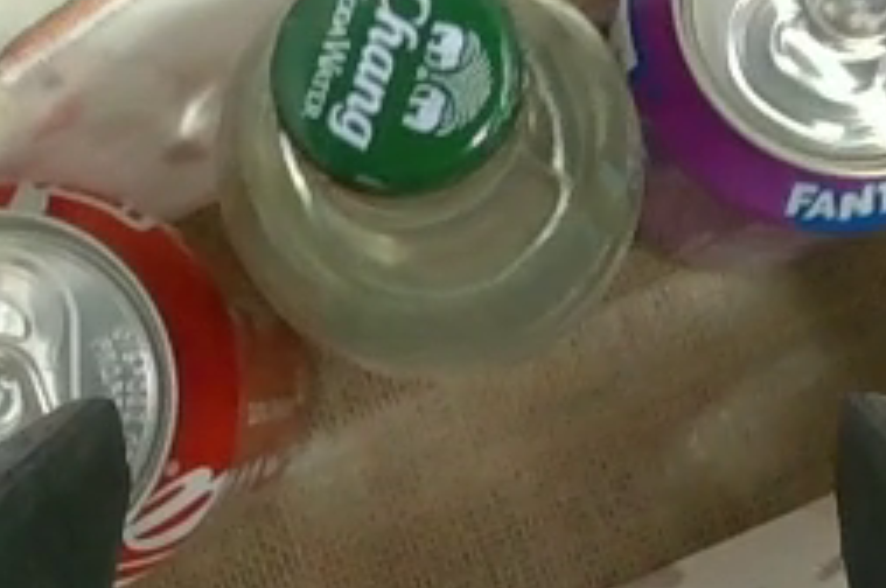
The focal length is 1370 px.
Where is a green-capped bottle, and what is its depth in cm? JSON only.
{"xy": [428, 124], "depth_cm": 14.0}
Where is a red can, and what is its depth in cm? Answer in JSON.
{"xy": [26, 299], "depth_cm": 19.3}
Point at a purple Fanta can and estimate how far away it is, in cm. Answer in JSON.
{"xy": [828, 33], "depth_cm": 19.6}
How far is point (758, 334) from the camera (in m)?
0.303
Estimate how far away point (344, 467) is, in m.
0.301
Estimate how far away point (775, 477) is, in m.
0.299
